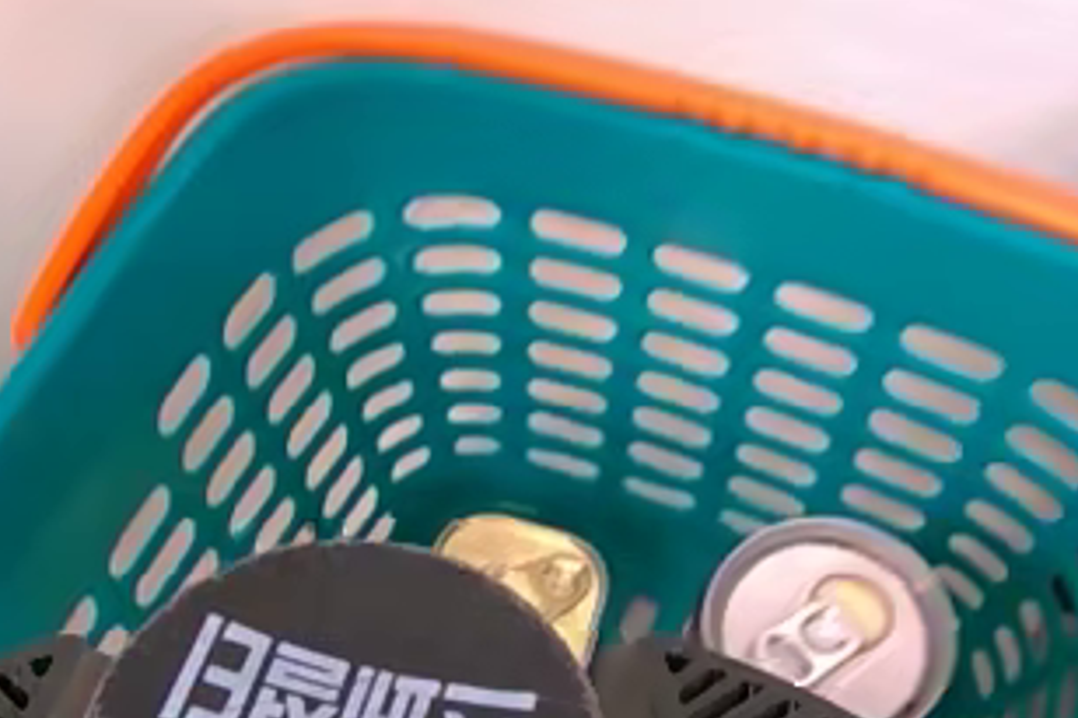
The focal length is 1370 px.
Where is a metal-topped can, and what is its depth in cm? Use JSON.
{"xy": [820, 600], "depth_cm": 30.7}
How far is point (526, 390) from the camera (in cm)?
43.3
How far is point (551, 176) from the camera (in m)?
0.352
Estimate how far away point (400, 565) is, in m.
0.112
